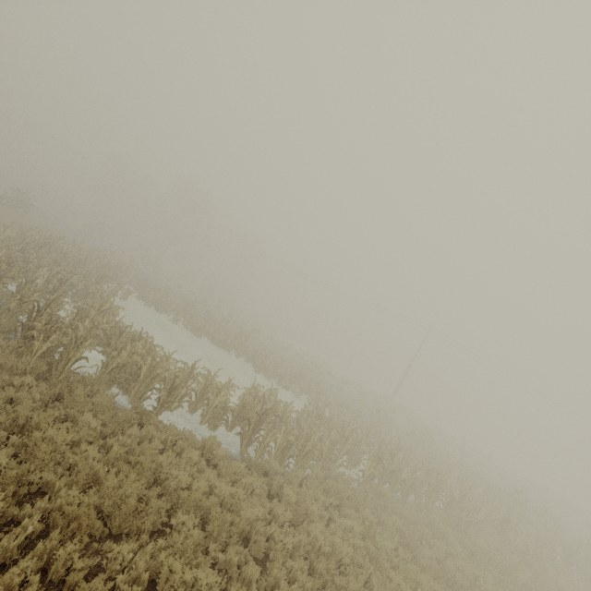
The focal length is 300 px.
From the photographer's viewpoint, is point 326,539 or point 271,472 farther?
point 271,472

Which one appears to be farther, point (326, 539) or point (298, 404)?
point (298, 404)

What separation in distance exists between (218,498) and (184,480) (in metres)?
0.96

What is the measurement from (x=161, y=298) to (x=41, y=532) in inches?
836

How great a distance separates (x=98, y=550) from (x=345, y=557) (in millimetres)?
5943

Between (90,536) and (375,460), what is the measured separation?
35.3 feet

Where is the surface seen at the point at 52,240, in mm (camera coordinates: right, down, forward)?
(-15555, -3512, 18891)

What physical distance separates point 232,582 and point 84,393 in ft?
19.6

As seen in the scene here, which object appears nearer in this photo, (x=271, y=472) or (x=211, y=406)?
(x=271, y=472)

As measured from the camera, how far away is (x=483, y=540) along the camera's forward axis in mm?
12312

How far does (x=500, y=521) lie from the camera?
50.3 ft

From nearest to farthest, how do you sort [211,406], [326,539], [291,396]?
1. [326,539]
2. [211,406]
3. [291,396]

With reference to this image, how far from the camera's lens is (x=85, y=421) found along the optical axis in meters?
6.99

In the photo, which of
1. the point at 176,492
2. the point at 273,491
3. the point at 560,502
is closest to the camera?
the point at 176,492

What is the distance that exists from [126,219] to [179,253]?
1872 centimetres

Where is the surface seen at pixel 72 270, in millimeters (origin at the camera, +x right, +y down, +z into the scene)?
(-11686, -1331, 15484)

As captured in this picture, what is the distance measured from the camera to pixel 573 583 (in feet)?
43.1

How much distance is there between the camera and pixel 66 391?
290 inches

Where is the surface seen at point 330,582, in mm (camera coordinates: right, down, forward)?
(734, 6076, 6262)

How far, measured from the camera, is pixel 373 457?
1177 centimetres
